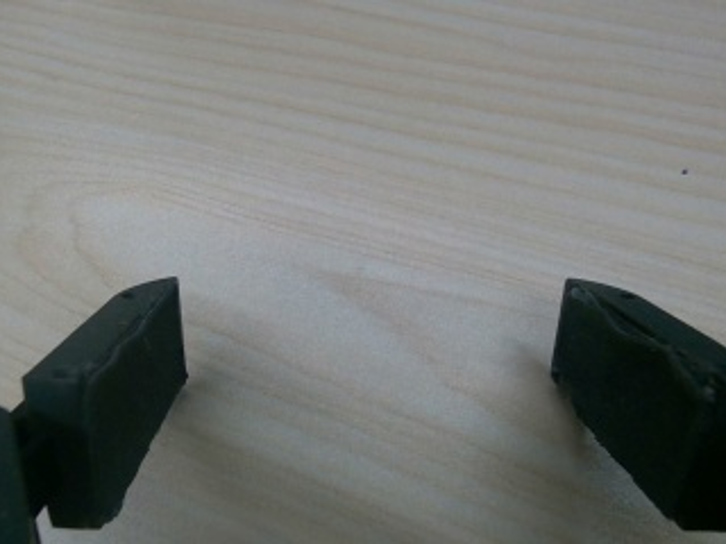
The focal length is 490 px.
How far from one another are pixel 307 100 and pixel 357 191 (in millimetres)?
37

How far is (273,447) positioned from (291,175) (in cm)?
7.0

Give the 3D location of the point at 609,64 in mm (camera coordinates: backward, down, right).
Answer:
(-157, -64, 76)

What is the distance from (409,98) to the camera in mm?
148

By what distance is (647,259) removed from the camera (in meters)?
0.122

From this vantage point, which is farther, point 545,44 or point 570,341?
point 545,44

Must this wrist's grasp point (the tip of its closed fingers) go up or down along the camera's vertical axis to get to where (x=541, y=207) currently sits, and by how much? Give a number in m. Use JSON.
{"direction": "up", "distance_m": 0.023}

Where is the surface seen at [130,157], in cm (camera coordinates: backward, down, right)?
(-13.3, -3.2, -6.5)

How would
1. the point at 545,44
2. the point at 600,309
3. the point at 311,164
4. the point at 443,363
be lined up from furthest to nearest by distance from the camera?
the point at 545,44 → the point at 311,164 → the point at 443,363 → the point at 600,309

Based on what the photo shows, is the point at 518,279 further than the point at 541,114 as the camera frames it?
No

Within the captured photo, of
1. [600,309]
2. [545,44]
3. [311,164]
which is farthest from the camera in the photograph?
[545,44]

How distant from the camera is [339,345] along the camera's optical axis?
0.353ft

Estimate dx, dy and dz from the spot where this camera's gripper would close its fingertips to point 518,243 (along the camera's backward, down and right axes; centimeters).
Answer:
(-1.0, -1.3, 3.7)

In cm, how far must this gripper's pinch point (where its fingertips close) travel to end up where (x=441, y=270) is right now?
2.0

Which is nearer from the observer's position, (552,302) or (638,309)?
(638,309)

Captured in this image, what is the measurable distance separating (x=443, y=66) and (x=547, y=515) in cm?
12.5

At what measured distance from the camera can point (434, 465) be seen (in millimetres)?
96

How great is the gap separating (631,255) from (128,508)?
123mm

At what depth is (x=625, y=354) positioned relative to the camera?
0.075 meters

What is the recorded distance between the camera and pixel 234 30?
0.533 ft

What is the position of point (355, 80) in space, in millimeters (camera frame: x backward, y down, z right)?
(-151, -59, -3)

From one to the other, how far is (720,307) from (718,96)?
0.240 ft

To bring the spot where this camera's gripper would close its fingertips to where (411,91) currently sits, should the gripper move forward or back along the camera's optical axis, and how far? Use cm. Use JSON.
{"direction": "forward", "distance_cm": 3.6}

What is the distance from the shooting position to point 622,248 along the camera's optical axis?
0.404 feet

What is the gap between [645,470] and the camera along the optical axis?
0.238 ft

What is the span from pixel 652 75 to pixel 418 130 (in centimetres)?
7.6

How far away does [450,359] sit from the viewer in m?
0.107
